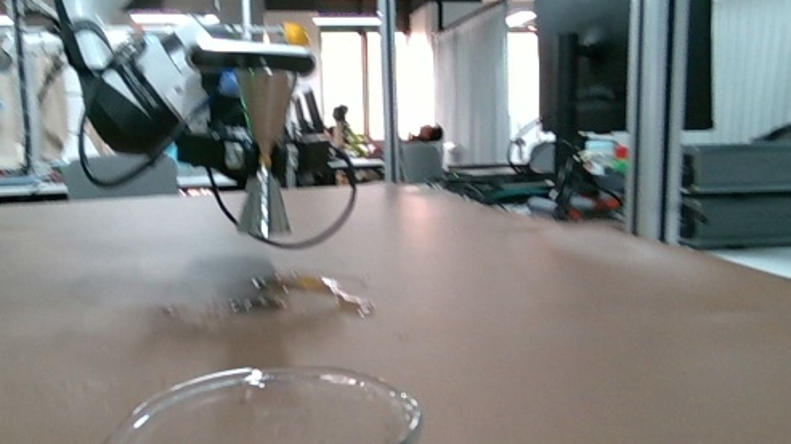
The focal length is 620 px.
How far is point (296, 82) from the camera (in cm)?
48.1
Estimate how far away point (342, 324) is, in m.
0.456
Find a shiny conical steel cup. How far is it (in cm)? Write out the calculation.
Location: (265, 88)
Edges: (266, 68), (266, 238)
Span in the image = 238 - 68 = 170 px
Physical span ≈ 13.9 cm
Distance = focal length · physical span / span in the image = 620 · 13.9 / 170 = 50.7 cm
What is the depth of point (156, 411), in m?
0.135
